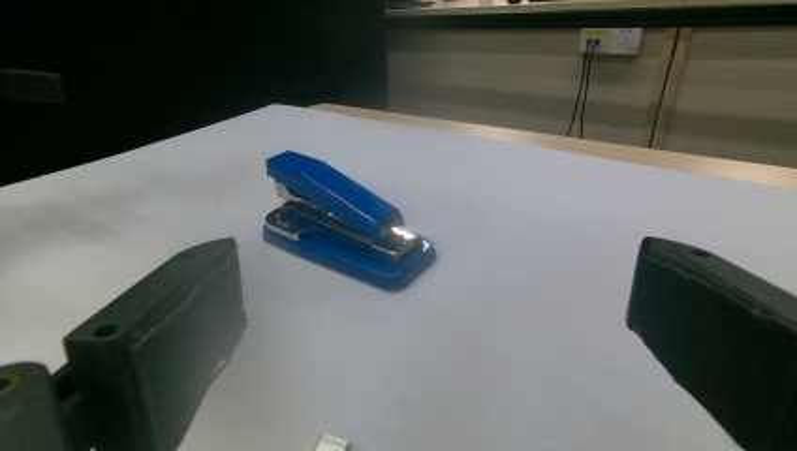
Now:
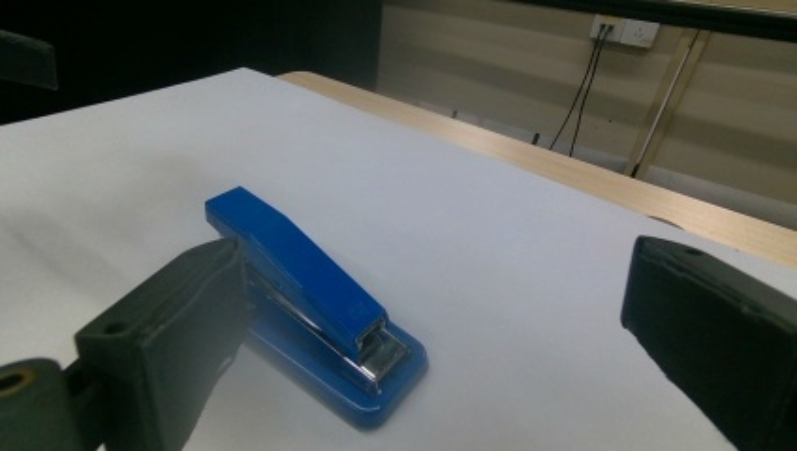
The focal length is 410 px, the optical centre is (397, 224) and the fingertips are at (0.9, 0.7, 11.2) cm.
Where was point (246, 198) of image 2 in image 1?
[295, 155]
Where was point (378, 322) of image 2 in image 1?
[395, 219]
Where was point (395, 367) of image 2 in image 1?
[412, 250]
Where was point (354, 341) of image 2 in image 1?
[378, 227]
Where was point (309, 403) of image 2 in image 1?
[349, 281]
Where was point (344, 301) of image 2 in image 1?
[369, 204]
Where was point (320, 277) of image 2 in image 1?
[351, 192]
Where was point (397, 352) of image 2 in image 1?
[413, 241]
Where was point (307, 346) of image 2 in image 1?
[346, 247]
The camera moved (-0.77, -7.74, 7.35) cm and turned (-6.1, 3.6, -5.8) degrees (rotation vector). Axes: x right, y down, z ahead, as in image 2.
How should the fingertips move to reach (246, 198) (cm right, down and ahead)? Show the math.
Same point in image 1: (295, 155)
Lens distortion: small
With the camera's turn undone = (295, 155) rotated by (6.1, -3.6, 5.8) degrees = (274, 96)
Disparity in y = 96 - 198 = -102 px
Pixels from centre = 96 - 224 = -128 px
Depth = (focal length · move down - pixels from centre · move ahead) / disparity = (410 · (-7.74) - (-128) · 7.35) / (-102) = (-3173.4 - (-940.8)) / (-102) = -2232.6 / (-102) = 21.9 cm
Right of the camera = (x - centre x) · depth / focal length = (246 - 397) · 21.9 / 410 = -8.1 cm
Down from the camera = (y - centre y) · depth / focal length = (198 - 224) · 21.9 / 410 = -1.4 cm
Offset = (right, down, depth) - fingertips = (-8.1, -1.4, 21.9) - (0.9, 0.7, 11.2) = (-9.0, -2.1, 10.7) cm
Between the fingers? no
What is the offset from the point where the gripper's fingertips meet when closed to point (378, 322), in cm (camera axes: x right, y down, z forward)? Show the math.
Same point in image 1: (395, 219)
Lens distortion: small
With the camera's turn undone = (395, 219) rotated by (6.1, -3.6, 5.8) degrees = (372, 174)
Disparity in y = 174 - 322 = -148 px
Pixels from centre = 174 - 224 = -50 px
Depth = (focal length · move down - pixels from centre · move ahead) / disparity = (410 · (-7.74) - (-50) · 7.35) / (-148) = (-3173.4 - (-367.5)) / (-148) = -2805.9 / (-148) = 19.0 cm
Right of the camera = (x - centre x) · depth / focal length = (378 - 397) · 19.0 / 410 = -0.9 cm
Down from the camera = (y - centre y) · depth / focal length = (322 - 224) · 19.0 / 410 = 4.5 cm
Offset = (right, down, depth) - fingertips = (-0.9, 4.5, 19.0) - (0.9, 0.7, 11.2) = (-1.8, 3.8, 7.8) cm
Between the fingers? no
